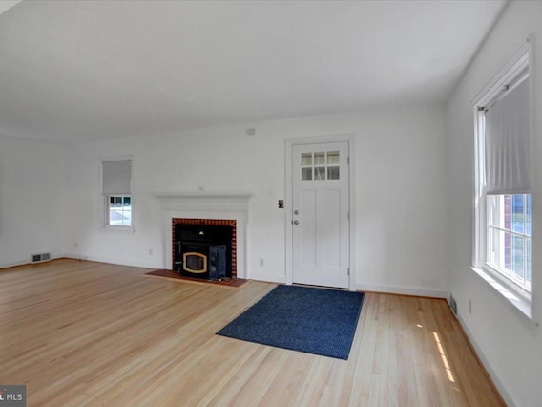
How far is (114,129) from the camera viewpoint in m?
5.09

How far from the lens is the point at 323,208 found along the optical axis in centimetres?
429

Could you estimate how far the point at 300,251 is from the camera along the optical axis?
4427 mm

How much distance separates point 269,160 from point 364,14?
2.78 metres

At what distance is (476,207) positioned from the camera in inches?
101

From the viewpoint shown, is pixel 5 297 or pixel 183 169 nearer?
pixel 5 297

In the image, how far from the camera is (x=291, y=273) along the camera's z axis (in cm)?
448

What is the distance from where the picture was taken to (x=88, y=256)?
622 cm

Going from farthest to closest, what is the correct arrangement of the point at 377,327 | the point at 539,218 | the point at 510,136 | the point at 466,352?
the point at 377,327, the point at 466,352, the point at 510,136, the point at 539,218

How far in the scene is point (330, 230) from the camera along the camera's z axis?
4.25 m

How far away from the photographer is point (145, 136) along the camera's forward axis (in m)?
5.51

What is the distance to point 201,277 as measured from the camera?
4.74 metres

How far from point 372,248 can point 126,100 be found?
3.71m

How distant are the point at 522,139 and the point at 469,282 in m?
1.51

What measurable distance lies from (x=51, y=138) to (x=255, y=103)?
4.53 metres

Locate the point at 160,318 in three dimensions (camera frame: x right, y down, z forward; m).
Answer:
(-1.20, 1.25, 3.20)

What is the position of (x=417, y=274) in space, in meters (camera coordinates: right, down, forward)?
(1.90, 0.93, 3.89)

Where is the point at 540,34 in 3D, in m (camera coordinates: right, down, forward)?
(1.31, -0.82, 1.47)

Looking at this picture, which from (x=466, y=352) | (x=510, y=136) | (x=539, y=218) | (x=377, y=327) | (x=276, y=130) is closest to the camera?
(x=539, y=218)

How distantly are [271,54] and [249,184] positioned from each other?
2.46 metres

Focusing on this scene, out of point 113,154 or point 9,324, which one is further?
point 113,154

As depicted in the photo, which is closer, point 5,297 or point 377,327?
point 377,327

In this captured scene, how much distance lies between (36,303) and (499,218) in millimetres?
5009
